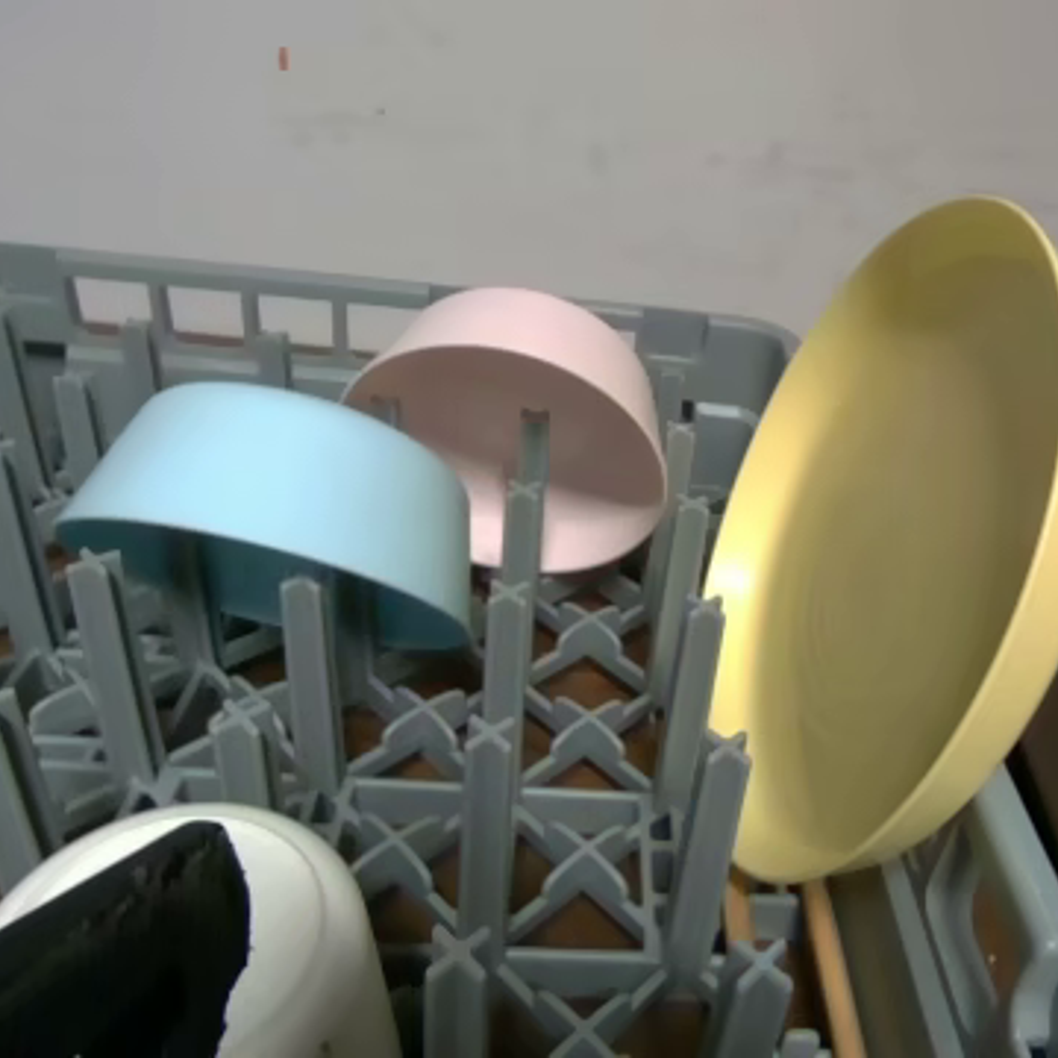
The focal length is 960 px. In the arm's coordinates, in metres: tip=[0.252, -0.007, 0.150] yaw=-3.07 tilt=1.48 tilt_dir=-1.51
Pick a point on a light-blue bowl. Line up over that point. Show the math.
Light-blue bowl: at (248, 471)
Going straight down, the gripper lands: below the image
Offset right in the image: about -0.096 m
Offset up in the image: about 0.146 m
Image right, in the arm's axes = (cos(yaw), sin(yaw)) = (cos(-3.07), sin(-3.07)) = (-0.997, -0.072)
Image up, in the arm's axes = (-sin(yaw), cos(yaw)) = (0.072, -0.997)
Move = offset right * image right + offset up * image up = -0.096 * (-0.997, -0.072) + 0.146 * (0.072, -0.997) = (0.106, -0.139) m
Target = tip + move = (0.252, -0.007) + (0.106, -0.139) = (0.358, -0.146) m
Distance to move = sqrt(0.106^2 + (-0.139)^2) = 0.175 m
Lined up before the move (within 0.02 m)? 0.175 >= 0.02, so no
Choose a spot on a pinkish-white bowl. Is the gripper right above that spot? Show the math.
Pinkish-white bowl: at (504, 354)
Going straight down, the gripper lands: below the image
Offset right in the image: about -0.043 m
Offset up in the image: about 0.224 m
Image right, in the arm's axes = (cos(yaw), sin(yaw)) = (cos(-3.07), sin(-3.07)) = (-0.997, -0.072)
Image up, in the arm's axes = (-sin(yaw), cos(yaw)) = (0.072, -0.997)
Move = offset right * image right + offset up * image up = -0.043 * (-0.997, -0.072) + 0.224 * (0.072, -0.997) = (0.059, -0.220) m
Target = tip + move = (0.252, -0.007) + (0.059, -0.220) = (0.311, -0.227) m
Distance to move = sqrt(0.059^2 + (-0.220)^2) = 0.228 m
Lined up (within 0.02 m)? 0.228 >= 0.02, so no
